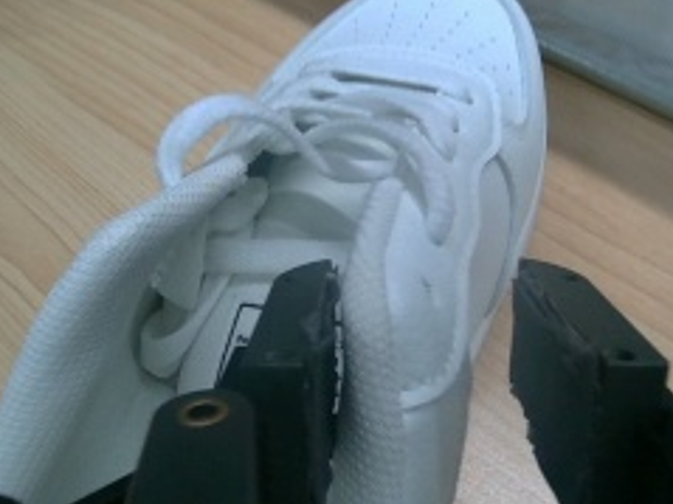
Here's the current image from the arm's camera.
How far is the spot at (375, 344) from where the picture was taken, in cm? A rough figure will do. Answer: Maybe 8 centimeters.
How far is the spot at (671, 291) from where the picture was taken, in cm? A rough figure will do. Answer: Maybe 20 centimeters.
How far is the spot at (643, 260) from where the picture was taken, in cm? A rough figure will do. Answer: Maybe 21 centimeters.
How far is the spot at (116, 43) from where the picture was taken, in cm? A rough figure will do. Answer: Maybe 29 centimeters.
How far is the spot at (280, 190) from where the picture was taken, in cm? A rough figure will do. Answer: Maybe 14 centimeters.
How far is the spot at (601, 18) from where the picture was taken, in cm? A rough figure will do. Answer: Maybe 28 centimeters.
